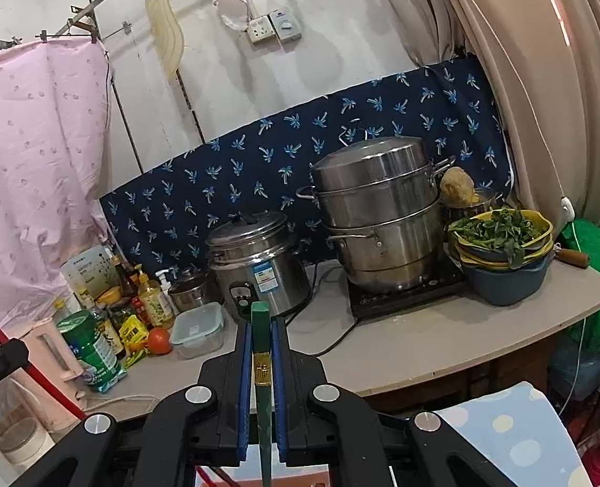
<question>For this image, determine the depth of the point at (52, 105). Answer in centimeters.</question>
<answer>79.7 cm</answer>
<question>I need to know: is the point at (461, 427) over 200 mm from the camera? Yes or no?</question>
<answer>yes</answer>
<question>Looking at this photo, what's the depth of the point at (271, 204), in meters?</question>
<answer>1.044 m</answer>
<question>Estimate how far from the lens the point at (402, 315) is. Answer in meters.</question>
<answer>0.701 m</answer>
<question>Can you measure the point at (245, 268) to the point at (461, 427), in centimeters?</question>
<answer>59.8 cm</answer>
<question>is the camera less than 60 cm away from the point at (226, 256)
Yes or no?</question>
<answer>no</answer>
